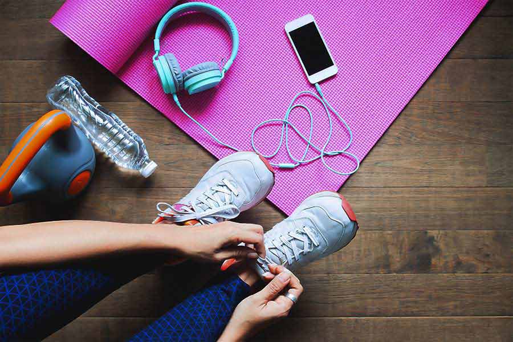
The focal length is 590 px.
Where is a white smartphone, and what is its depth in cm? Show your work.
Pixel: (310, 48)
Opposite edges: (296, 19), (325, 78)
Size in the image = √((325 − 296)² + (78 − 19)²) = 66 px
True size ≈ 12.0 cm
Distance = focal length × true size ÷ size in the image = 590 × 12.0 ÷ 66 = 107.3 cm
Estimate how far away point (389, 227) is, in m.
1.07
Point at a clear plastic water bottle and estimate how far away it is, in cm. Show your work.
Pixel: (101, 126)
Opposite edges: (55, 84), (152, 172)
Size in the image = √((152 − 55)² + (172 − 84)²) = 131 px
True size ≈ 23.6 cm
Distance = focal length × true size ÷ size in the image = 590 × 23.6 ÷ 131 = 106.3 cm
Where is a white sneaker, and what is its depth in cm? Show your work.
Pixel: (223, 191)
Opposite edges: (153, 222), (272, 166)
Size in the image = √((272 − 153)² + (222 − 166)²) = 132 px
True size ≈ 22.8 cm
Distance = focal length × true size ÷ size in the image = 590 × 22.8 ÷ 132 = 101.9 cm
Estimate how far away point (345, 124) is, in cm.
106.3
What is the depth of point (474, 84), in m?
1.07
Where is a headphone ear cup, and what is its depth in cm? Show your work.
Pixel: (201, 77)
Opposite edges: (183, 85), (219, 69)
Size in the image = √((219 − 183)² + (85 − 69)²) = 39 px
True size ≈ 6.7 cm
Distance = focal length × true size ÷ size in the image = 590 × 6.7 ÷ 39 = 101.4 cm
